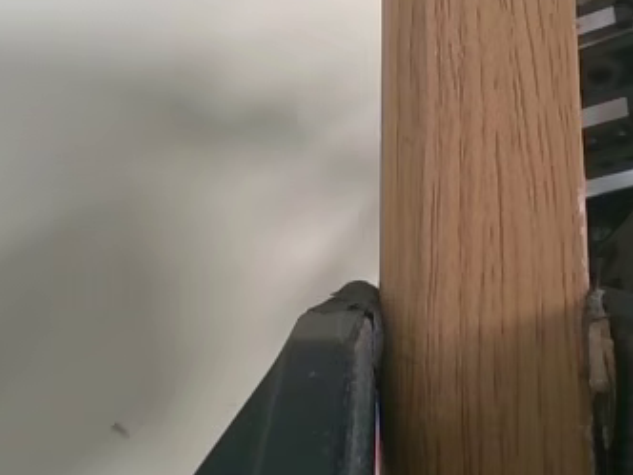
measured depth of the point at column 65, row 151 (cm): 25.2
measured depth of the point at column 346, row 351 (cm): 7.9
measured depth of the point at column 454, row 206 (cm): 8.9
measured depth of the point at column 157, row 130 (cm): 28.5
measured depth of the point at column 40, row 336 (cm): 22.4
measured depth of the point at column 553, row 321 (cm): 8.4
